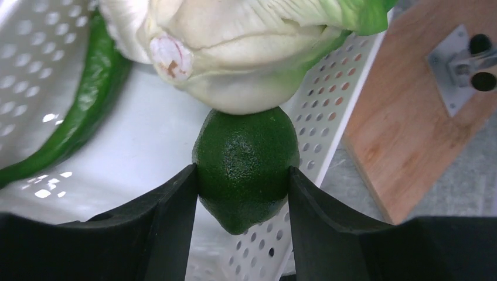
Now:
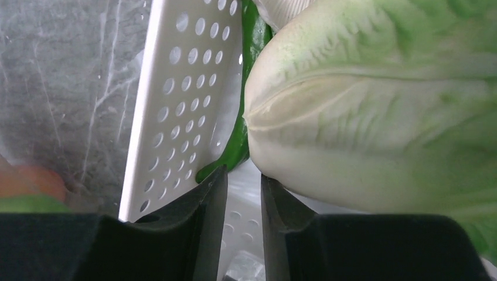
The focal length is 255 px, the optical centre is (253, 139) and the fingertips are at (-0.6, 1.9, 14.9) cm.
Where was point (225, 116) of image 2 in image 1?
[45, 117]
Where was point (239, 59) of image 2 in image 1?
[76, 68]
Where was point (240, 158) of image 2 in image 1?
[59, 156]
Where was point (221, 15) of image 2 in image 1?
[70, 21]
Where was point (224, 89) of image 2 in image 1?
[54, 91]
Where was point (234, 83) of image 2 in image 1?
[64, 85]
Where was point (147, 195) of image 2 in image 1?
out of view
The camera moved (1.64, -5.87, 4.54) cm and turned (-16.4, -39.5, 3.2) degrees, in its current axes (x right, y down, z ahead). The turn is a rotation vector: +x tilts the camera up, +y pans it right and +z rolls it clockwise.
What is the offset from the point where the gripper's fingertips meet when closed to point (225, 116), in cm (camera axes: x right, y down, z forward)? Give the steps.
In image 1: (45, 117)
Lens distortion: small
Without the rotation = (45, 117) rotated by (16.4, 39.5, -3.2) degrees = (248, 57)
Parallax in y = 57 - 116 = -59 px
Pixels from centre = 57 - 139 = -82 px
Depth = (focal length · move down - pixels from centre · move ahead) / parallax = (255 · (-5.87) - (-82) · 4.54) / (-59) = (-1496.85 - (-372.28)) / (-59) = -1124.57 / (-59) = 19.1 cm
Right of the camera = (x - centre x) · depth / focal length = (225 - 253) · 19.1 / 255 = -2.1 cm
Down from the camera = (y - centre y) · depth / focal length = (116 - 139) · 19.1 / 255 = -1.7 cm
Offset = (right, down, depth) - fingertips = (-2.1, -1.7, 19.1) - (-0.6, 1.9, 14.9) = (-1.5, -3.6, 4.2) cm
Between the fingers? no
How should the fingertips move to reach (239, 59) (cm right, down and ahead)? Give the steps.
In image 1: (76, 68)
Lens distortion: small
Without the rotation = (76, 68) rotated by (16.4, 39.5, -3.2) degrees = (263, 6)
Parallax in y = 6 - 59 = -53 px
Pixels from centre = 6 - 139 = -133 px
Depth = (focal length · move down - pixels from centre · move ahead) / parallax = (255 · (-5.87) - (-133) · 4.54) / (-53) = (-1496.85 - (-603.82)) / (-53) = -893.03 / (-53) = 16.8 cm
Right of the camera = (x - centre x) · depth / focal length = (239 - 253) · 16.8 / 255 = -0.9 cm
Down from the camera = (y - centre y) · depth / focal length = (59 - 139) · 16.8 / 255 = -5.3 cm
Offset = (right, down, depth) - fingertips = (-0.9, -5.3, 16.8) - (-0.6, 1.9, 14.9) = (-0.3, -7.2, 1.9) cm
Between the fingers? no
